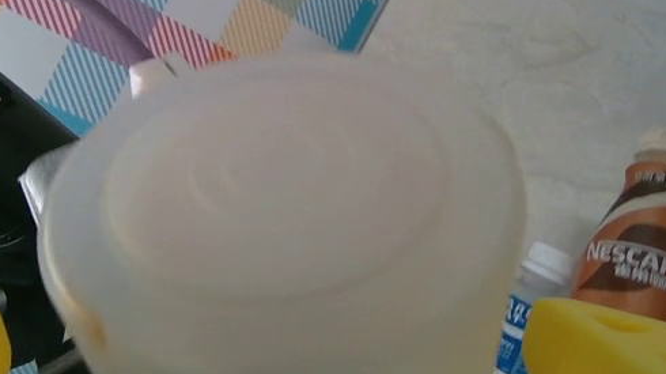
Report fingertip-to-dented orange-capped bottle at (636, 261) range. Answer in mm.
303 mm
